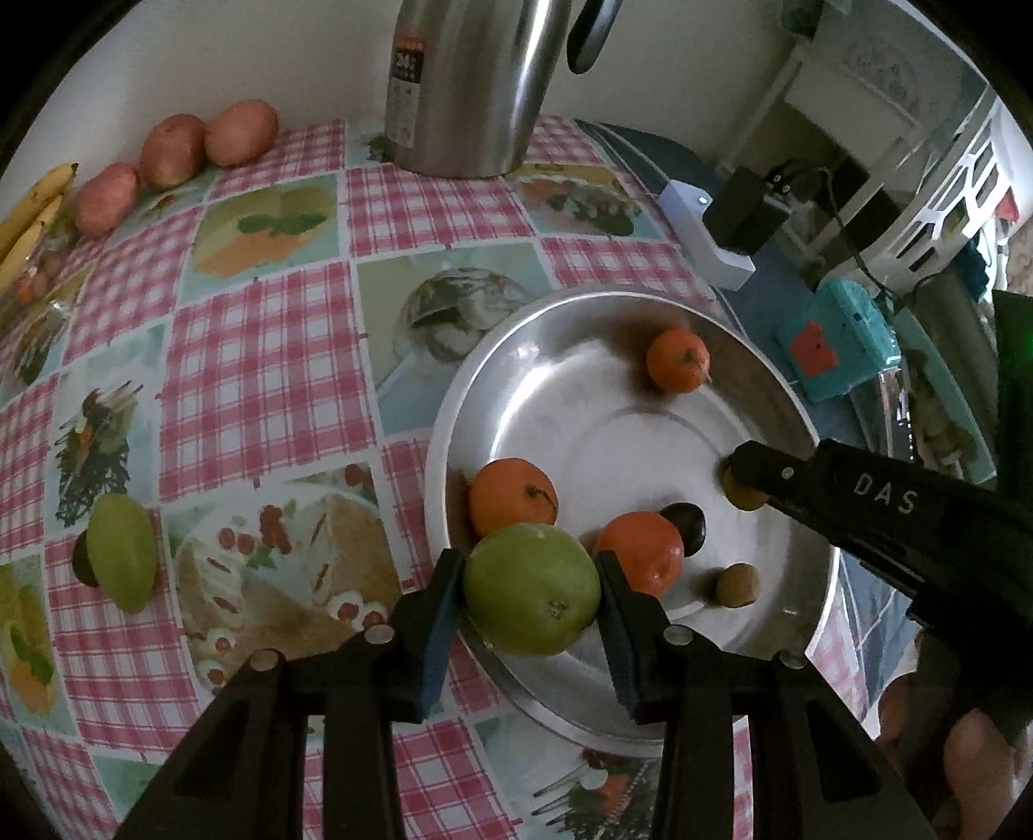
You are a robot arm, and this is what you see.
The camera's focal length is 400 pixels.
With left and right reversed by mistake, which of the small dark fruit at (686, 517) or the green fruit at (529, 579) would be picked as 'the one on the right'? the green fruit
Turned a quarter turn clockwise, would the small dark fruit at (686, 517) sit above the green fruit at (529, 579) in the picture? no
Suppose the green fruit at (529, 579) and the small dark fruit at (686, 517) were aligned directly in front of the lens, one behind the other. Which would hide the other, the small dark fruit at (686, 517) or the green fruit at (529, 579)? the green fruit
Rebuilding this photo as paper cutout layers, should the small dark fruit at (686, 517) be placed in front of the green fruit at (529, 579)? no
